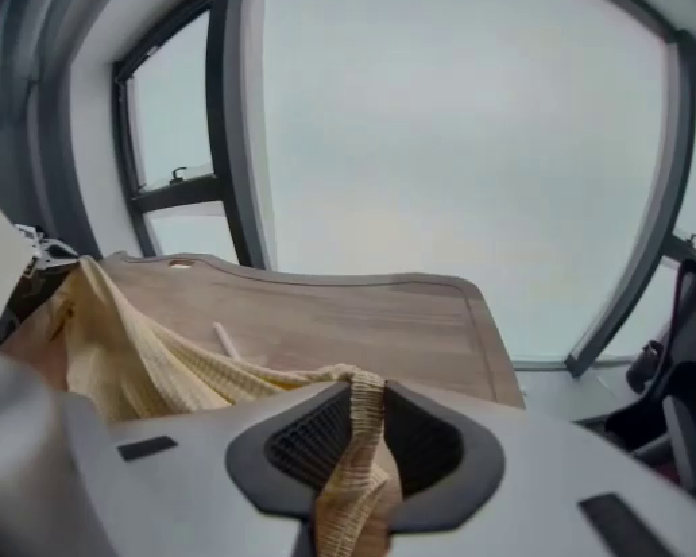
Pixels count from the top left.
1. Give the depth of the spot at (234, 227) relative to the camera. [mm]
About 714 millimeters
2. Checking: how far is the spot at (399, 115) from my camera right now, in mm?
About 477 millimeters
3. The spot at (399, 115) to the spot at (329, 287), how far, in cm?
About 53.1 centimeters
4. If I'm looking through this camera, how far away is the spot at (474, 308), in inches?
About 10.7 inches
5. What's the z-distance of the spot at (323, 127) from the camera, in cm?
About 55.2 centimeters
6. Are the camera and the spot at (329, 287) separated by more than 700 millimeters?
No
